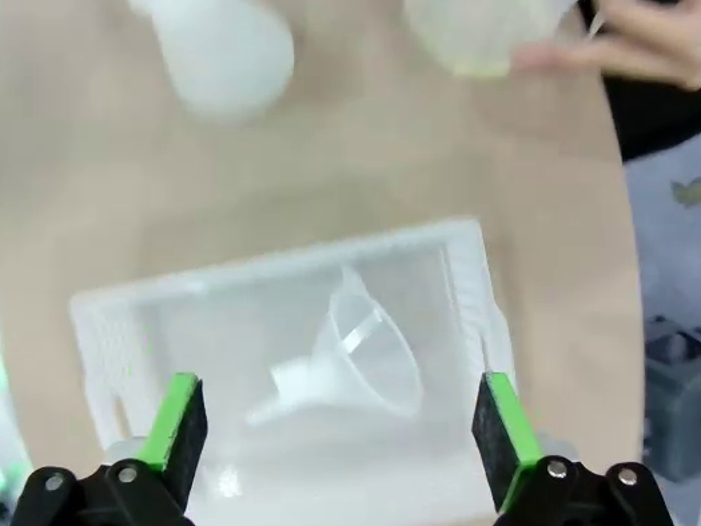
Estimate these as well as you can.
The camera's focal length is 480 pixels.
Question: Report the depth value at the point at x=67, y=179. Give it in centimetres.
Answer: 38.1 cm

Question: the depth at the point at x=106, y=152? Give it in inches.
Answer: 14.9 in

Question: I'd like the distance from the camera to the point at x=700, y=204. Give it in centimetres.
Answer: 120.3 cm

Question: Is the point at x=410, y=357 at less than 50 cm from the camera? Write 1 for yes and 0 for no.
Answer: 1

